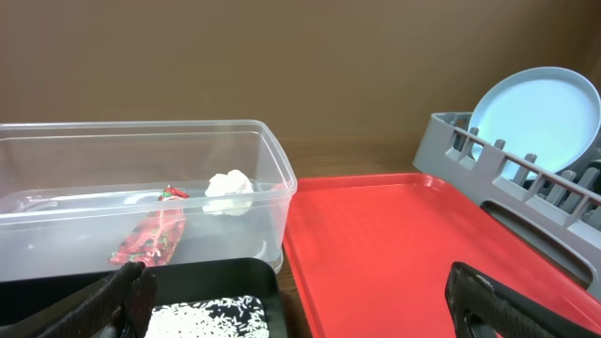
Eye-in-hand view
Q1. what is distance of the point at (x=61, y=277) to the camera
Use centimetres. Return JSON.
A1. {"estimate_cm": 23.9}

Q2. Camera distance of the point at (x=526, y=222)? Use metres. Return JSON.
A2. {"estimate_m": 0.393}

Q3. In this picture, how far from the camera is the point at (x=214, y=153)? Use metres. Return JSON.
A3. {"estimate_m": 0.419}

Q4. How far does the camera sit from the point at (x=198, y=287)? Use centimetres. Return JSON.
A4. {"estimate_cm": 27.2}

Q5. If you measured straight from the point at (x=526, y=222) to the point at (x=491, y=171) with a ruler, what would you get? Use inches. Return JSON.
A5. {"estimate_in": 3.2}

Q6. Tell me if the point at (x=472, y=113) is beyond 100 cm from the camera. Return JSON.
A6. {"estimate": false}

